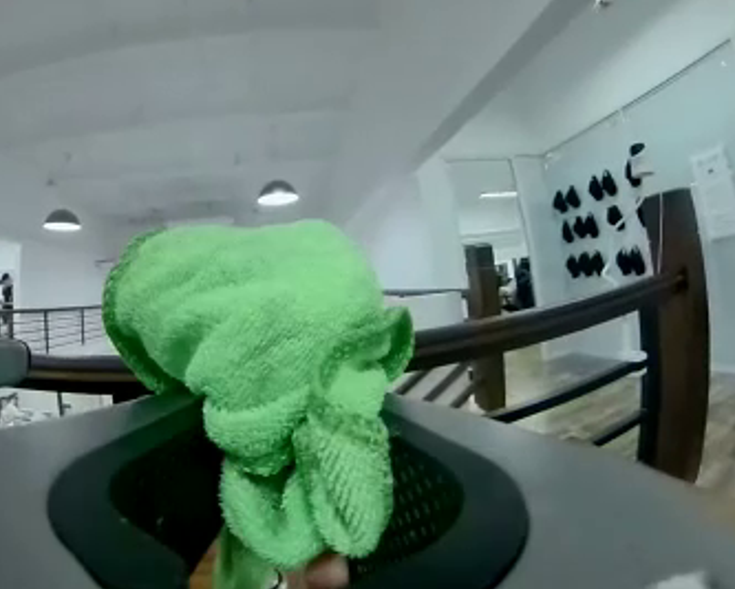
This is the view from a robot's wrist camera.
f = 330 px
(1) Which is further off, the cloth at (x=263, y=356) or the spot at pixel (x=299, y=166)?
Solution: the spot at pixel (x=299, y=166)
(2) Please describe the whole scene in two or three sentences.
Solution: A fluffy towel is bunched up above a dark, perforated basket-like recess set in a grey surface. Behind it runs a dark railing with thick posts, and beyond that is a bright room with a white ceiling and hanging dome lamps. On the right, rows of dark objects are mounted on a pale wall above a wood-look floor.
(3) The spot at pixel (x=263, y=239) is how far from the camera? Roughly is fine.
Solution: 0.1 meters
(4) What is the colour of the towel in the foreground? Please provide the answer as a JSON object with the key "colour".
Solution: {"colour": "green"}
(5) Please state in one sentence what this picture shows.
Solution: The picture shows a crumpled cloth held up over a dark recess in a grey surface, with a railing and a bright, white interior behind it.
